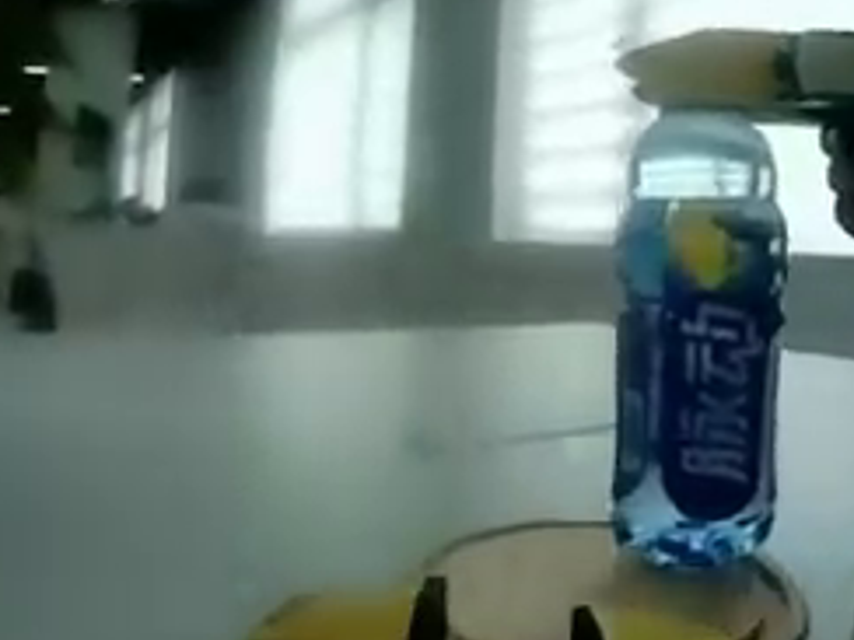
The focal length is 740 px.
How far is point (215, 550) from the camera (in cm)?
32.0
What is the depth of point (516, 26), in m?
2.445
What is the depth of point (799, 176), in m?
1.613
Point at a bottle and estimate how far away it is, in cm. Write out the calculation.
Position in the image: (705, 229)
Edges: (616, 338), (773, 340)
Span in the image = sqrt((773 - 616)^2 + (340 - 338)^2) = 157 px
True span: about 6.1 cm
Distance from the camera = focal length * true span / span in the image = 740 * 6.1 / 157 = 28.8 cm
